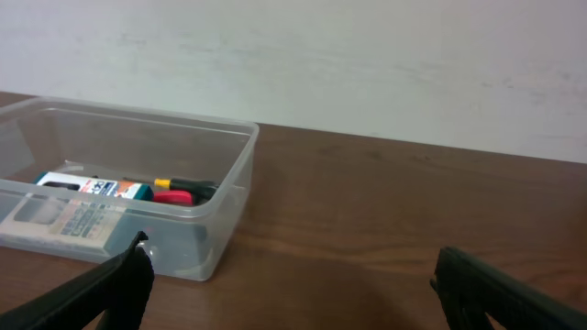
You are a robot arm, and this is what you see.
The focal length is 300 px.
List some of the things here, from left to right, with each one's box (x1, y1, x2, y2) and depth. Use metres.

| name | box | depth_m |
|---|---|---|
| clear plastic container | [0, 98, 259, 280] | 0.401 |
| black and yellow tool | [123, 177, 217, 200] | 0.373 |
| red handled tool | [152, 191, 199, 206] | 0.361 |

